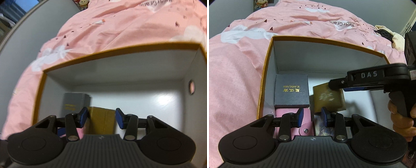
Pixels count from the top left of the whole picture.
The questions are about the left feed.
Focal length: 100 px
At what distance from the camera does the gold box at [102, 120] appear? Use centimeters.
13.6 centimeters
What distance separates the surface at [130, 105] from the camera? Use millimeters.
194 millimeters
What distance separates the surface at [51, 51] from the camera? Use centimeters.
35.2 centimeters
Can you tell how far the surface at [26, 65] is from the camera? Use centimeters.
87.4 centimeters
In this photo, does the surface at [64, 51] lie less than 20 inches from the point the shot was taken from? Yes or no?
yes
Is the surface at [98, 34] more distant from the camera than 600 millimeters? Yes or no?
no
